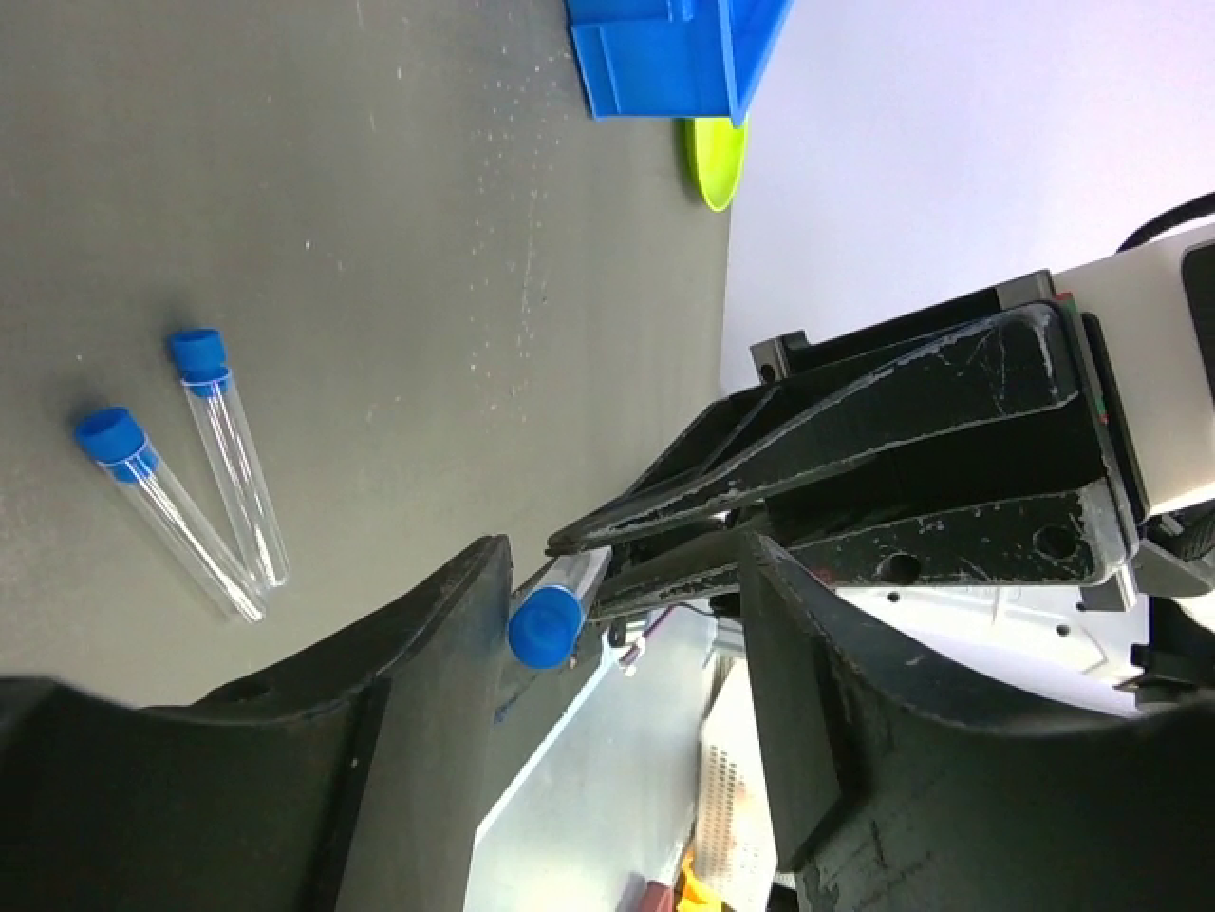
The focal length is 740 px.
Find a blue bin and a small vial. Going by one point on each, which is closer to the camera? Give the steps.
Blue bin: at (655, 57), depth ≈ 37.1 cm
Small vial: at (545, 626), depth ≈ 13.7 cm
Compare the depths: 13.7 < 37.1
Closer to the camera: small vial
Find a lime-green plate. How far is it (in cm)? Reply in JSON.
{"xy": [714, 141], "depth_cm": 60.5}
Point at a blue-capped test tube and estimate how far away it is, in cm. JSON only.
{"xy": [196, 350], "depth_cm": 19.9}
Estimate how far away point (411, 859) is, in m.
0.08
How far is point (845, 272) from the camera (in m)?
0.76
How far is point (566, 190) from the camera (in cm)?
40.3
